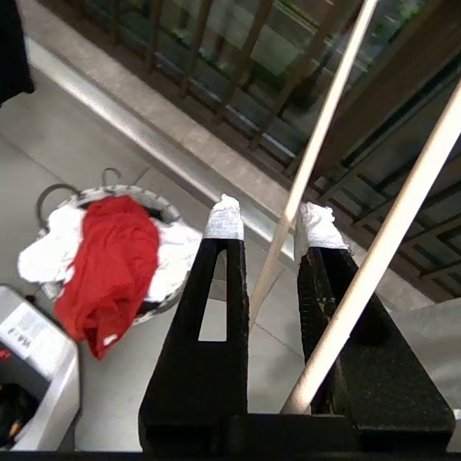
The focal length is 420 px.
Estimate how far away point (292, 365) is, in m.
1.48
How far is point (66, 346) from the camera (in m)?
1.08
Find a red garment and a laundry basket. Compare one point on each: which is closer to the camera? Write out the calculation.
Red garment: at (116, 257), depth ≈ 102.6 cm
Laundry basket: at (150, 200), depth ≈ 116.0 cm
Depths: 102.6 < 116.0
Closer to the camera: red garment
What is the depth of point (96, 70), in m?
1.30
